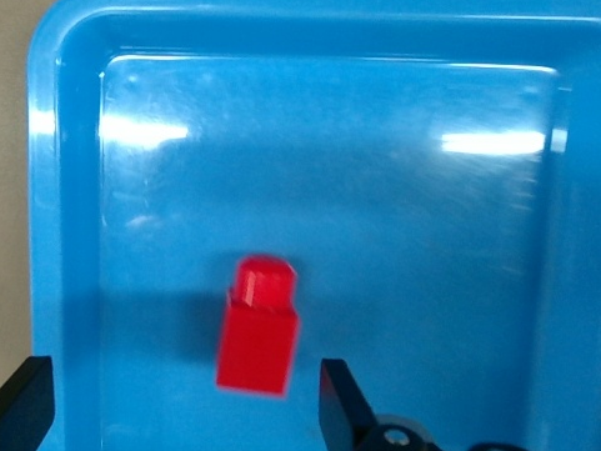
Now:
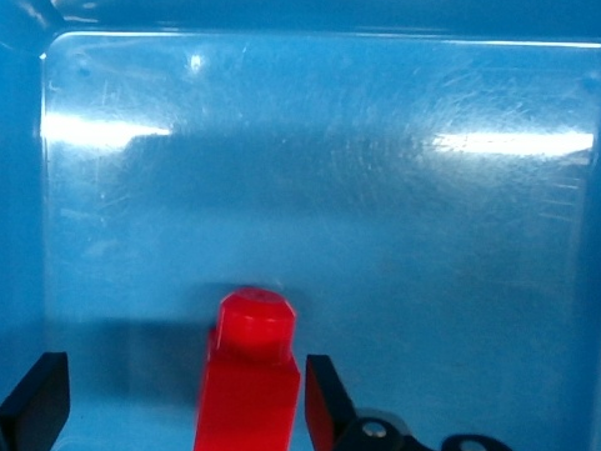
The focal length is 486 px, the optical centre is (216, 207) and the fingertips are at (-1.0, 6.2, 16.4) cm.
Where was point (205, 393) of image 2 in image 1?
[226, 331]
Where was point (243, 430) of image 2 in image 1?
[254, 359]
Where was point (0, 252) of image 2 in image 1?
[71, 224]
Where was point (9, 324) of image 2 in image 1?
[76, 281]
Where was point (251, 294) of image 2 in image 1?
[261, 257]
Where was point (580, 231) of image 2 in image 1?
[527, 215]
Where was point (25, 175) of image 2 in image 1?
[88, 165]
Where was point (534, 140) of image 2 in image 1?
[485, 141]
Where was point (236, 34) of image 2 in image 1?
[250, 57]
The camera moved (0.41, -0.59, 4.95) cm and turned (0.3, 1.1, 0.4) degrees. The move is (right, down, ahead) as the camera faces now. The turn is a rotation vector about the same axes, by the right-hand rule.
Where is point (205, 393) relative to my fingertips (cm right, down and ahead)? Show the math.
Match in image 1: (226, 331)
Lens distortion: small
With the camera's turn undone = (226, 331) rotated by (-0.3, -1.1, -0.4) degrees = (218, 334)
Parallax in y = 334 - 393 = -59 px
Pixels from centre = 334 - 207 = 127 px
Depth = (focal length * move down - pixels from centre * move ahead) / parallax = (486 * (-0.59) - 127 * 4.95) / (-59) = (-286.74 - 628.65) / (-59) = -915.39 / (-59) = 15.5 cm
Right of the camera = (x - centre x) * depth / focal length = (205 - 216) * 15.5 / 486 = -0.4 cm
Down from the camera = (y - centre y) * depth / focal length = (393 - 207) * 15.5 / 486 = 5.9 cm
Offset = (right, down, depth) - fingertips = (-0.4, 5.9, 15.5) - (-1.0, 6.2, 16.4) = (0.6, -0.3, -0.9) cm
If I closed now, would that point be between the fingertips? yes
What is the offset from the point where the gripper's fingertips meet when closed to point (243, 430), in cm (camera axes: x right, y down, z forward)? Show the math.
Match in image 1: (254, 359)
Lens distortion: small
With the camera's turn undone = (254, 359) rotated by (-0.3, -1.1, -0.4) degrees = (246, 361)
Parallax in y = 361 - 430 = -69 px
Pixels from centre = 361 - 207 = 154 px
Depth = (focal length * move down - pixels from centre * move ahead) / parallax = (486 * (-0.59) - 154 * 4.95) / (-69) = (-286.74 - 762.3) / (-69) = -1049.04 / (-69) = 15.2 cm
Right of the camera = (x - centre x) * depth / focal length = (243 - 216) * 15.2 / 486 = 0.8 cm
Down from the camera = (y - centre y) * depth / focal length = (430 - 207) * 15.2 / 486 = 7.0 cm
Offset = (right, down, depth) - fingertips = (0.8, 7.0, 15.2) - (-1.0, 6.2, 16.4) = (1.8, 0.8, -1.2) cm
If I closed now, would that point be between the fingertips? yes
